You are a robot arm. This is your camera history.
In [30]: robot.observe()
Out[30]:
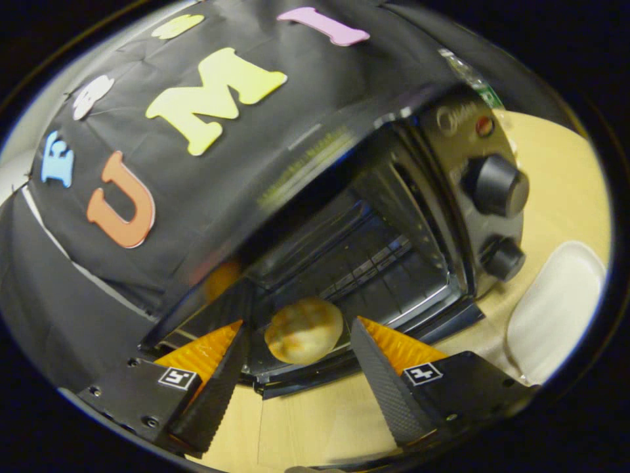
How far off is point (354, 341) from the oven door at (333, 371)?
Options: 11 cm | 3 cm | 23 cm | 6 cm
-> 11 cm
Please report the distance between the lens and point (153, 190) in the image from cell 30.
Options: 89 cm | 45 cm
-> 45 cm
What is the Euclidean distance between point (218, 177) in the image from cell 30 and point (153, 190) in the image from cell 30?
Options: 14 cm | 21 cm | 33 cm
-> 21 cm
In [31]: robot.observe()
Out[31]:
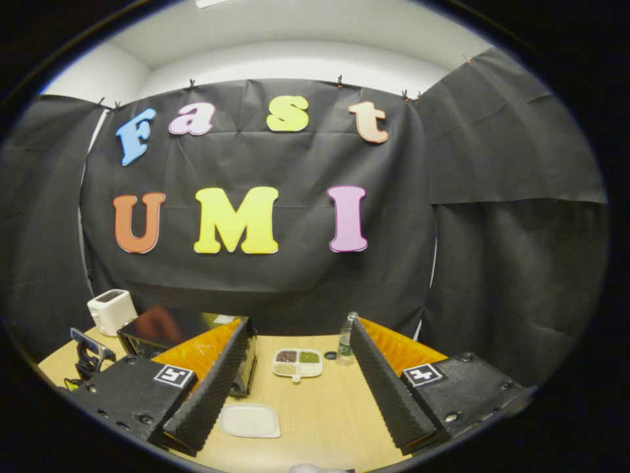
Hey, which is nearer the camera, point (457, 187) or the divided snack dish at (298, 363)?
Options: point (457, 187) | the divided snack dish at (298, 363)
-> the divided snack dish at (298, 363)
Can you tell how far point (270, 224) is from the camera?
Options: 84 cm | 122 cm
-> 84 cm
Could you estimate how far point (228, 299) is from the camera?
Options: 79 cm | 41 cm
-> 79 cm
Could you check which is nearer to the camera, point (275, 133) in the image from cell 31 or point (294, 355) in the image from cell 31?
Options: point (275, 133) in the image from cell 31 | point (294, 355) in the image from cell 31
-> point (294, 355) in the image from cell 31
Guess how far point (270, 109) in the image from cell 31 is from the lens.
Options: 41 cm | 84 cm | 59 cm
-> 84 cm
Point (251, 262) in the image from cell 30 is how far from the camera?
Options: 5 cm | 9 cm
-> 9 cm
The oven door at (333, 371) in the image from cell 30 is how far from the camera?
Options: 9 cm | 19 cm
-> 19 cm
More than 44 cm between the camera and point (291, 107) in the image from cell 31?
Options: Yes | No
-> Yes
